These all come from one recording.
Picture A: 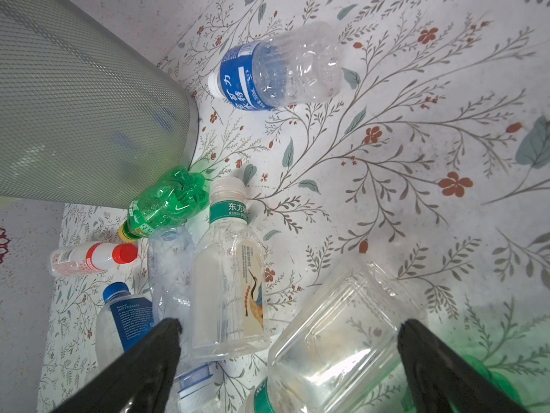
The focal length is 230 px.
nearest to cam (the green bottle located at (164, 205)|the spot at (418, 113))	spot at (418, 113)
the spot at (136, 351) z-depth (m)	0.078
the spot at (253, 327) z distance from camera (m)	0.199
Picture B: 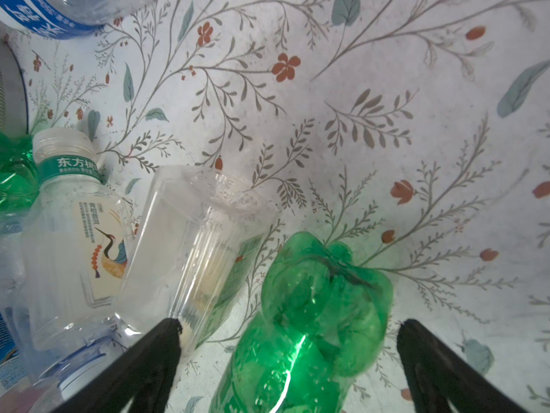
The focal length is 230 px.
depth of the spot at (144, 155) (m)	0.215
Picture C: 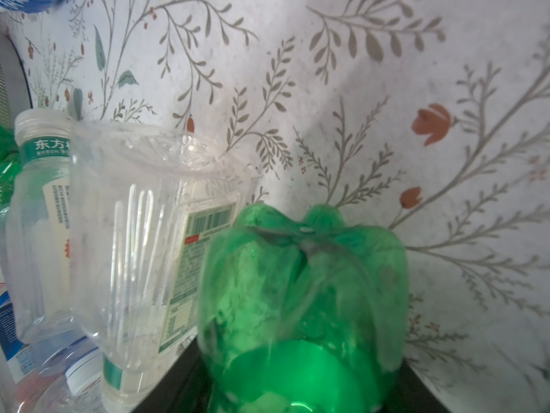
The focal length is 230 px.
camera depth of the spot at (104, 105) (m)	0.202
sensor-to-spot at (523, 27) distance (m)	0.062
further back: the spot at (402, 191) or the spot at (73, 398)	spot at (73, 398)
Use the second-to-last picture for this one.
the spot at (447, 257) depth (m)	0.118
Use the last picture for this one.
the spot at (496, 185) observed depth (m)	0.070
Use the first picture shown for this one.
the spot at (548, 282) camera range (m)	0.126
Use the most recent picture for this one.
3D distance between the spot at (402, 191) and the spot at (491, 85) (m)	0.040
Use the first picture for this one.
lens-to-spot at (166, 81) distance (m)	0.343
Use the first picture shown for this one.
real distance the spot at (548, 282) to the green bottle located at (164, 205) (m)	0.350
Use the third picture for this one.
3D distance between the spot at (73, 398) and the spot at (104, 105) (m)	0.222
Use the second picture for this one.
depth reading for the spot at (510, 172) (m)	0.105
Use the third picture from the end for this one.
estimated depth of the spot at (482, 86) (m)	0.161
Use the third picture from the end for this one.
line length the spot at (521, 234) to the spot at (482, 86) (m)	0.104
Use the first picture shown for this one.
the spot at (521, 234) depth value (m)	0.136
